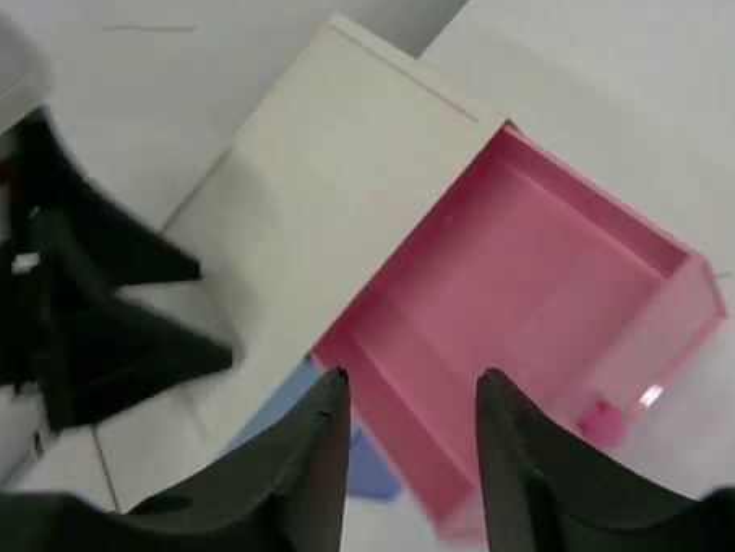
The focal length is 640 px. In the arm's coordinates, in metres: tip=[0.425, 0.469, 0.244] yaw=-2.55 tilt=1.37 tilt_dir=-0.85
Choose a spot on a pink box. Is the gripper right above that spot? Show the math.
Pink box: at (544, 273)
Going straight down, the gripper lands at: (667, 513)
Gap right in the image ≈ -0.025 m
Gap up in the image ≈ 0.115 m
Image right, in the arm's axes = (cos(yaw), sin(yaw)) = (cos(-2.55), sin(-2.55)) = (-0.830, -0.558)
Image up, in the arm's axes = (-sin(yaw), cos(yaw)) = (0.558, -0.830)
Move = gap right * image right + gap up * image up = -0.025 * (-0.830, -0.558) + 0.115 * (0.558, -0.830) = (0.085, -0.081) m
Goal = tip + move = (0.425, 0.469) + (0.085, -0.081) = (0.510, 0.388) m
Distance to move = sqrt(0.085^2 + (-0.081)^2) = 0.117 m
Lined up (within 0.02 m)? 0.117 >= 0.02, so no
